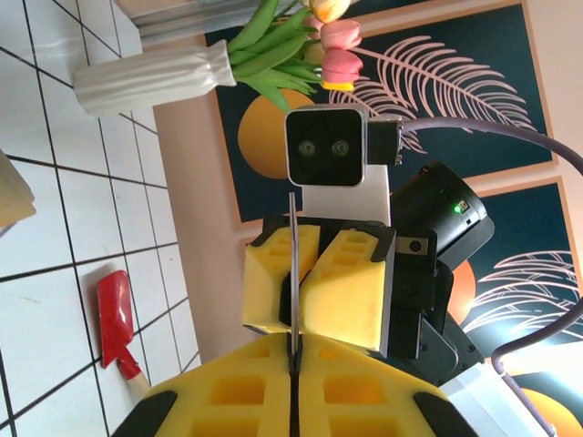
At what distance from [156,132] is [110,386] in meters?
0.435

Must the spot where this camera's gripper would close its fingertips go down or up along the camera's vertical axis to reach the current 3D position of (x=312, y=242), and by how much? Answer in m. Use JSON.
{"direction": "up", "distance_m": 0.024}

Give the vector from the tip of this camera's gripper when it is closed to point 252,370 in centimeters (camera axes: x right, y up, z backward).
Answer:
(-0.9, 0.4, 2.2)

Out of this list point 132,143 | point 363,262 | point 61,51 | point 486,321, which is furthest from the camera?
point 486,321

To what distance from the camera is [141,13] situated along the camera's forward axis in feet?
2.159

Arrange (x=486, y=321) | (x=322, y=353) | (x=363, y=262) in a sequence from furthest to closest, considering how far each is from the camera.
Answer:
(x=486, y=321), (x=363, y=262), (x=322, y=353)

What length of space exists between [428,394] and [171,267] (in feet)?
1.929

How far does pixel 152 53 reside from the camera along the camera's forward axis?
41.3cm

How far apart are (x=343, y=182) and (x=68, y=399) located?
0.311 m

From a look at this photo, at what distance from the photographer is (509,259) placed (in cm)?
68.3

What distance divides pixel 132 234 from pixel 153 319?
0.401 ft

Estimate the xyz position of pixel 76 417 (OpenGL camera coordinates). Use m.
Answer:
(-0.192, -0.176, -0.320)

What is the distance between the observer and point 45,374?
11.58 inches

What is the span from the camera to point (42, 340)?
299 mm

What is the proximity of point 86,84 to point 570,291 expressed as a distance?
86.9 cm

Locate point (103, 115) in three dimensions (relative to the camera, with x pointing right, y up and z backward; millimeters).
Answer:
(-233, 132, -448)

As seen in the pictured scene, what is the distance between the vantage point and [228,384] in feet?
0.233

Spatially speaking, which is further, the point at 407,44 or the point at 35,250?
the point at 407,44

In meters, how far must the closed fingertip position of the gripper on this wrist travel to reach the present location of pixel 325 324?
0.032

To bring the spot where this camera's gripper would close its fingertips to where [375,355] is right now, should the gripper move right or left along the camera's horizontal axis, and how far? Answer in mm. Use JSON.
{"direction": "right", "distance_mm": 33}

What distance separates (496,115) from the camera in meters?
0.690

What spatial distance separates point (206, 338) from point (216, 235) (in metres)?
0.198

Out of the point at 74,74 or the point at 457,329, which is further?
the point at 74,74

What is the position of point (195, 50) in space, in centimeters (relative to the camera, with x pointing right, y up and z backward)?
(-10.8, 19.4, -40.9)

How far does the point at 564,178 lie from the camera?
680 mm

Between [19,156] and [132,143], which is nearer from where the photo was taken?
[19,156]

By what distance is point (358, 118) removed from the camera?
182mm
